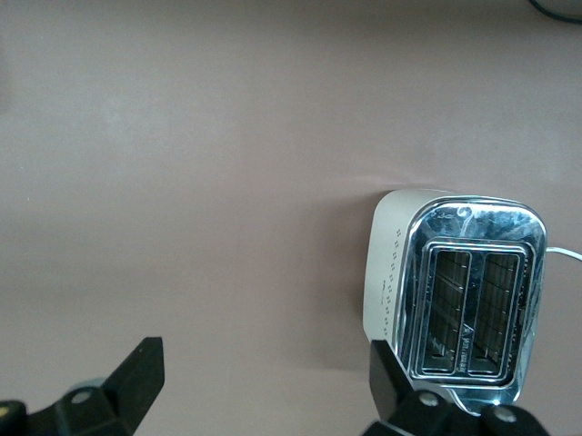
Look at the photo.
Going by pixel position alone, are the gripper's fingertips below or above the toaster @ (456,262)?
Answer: Below
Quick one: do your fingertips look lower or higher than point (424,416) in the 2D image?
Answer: Higher
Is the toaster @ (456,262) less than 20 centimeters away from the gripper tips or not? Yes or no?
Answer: No
